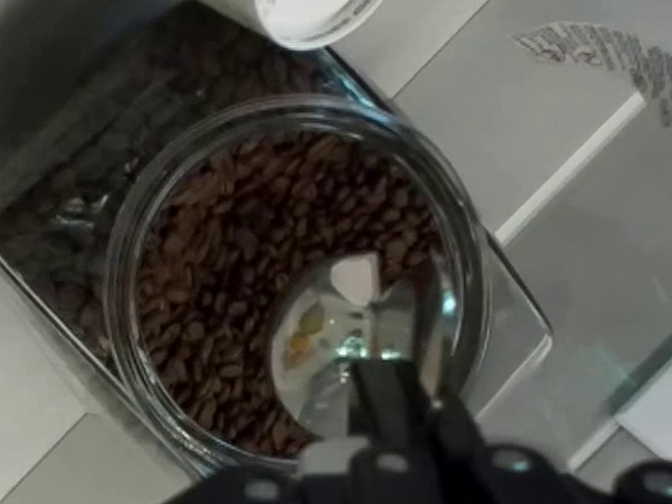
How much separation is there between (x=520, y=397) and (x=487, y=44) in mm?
197

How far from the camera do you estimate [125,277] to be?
0.909 feet

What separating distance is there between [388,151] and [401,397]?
156 millimetres

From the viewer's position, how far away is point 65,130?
309mm

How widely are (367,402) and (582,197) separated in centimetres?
36.7

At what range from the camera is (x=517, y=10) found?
0.535 meters

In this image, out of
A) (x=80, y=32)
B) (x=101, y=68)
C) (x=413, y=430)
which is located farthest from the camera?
(x=80, y=32)

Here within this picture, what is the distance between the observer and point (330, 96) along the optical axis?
0.955 feet

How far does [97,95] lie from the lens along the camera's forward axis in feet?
1.018

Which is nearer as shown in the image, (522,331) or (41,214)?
(41,214)

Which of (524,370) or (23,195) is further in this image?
(524,370)

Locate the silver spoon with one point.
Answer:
(314, 337)

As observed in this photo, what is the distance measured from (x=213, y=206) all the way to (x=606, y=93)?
0.250 meters

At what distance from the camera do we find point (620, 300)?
470 millimetres

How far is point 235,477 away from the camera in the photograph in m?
0.119

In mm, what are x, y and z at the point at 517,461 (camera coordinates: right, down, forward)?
(24, 29, 130)

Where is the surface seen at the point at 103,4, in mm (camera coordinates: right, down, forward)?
(-90, -96, 363)

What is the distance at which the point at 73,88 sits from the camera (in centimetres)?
33.1
